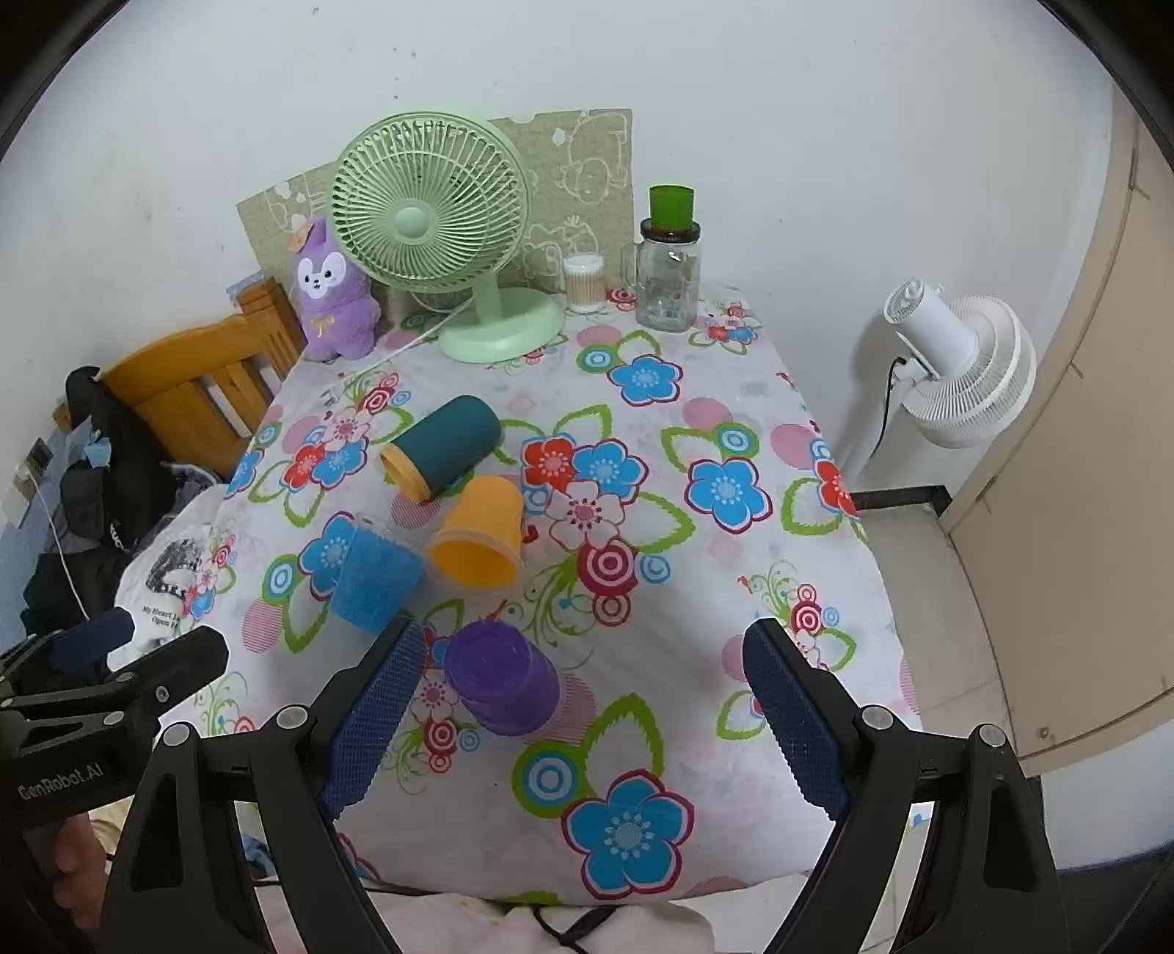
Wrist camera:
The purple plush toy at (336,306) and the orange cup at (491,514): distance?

17.3 inches

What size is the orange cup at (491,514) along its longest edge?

3.6 inches

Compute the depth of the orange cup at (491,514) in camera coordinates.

12.8 inches

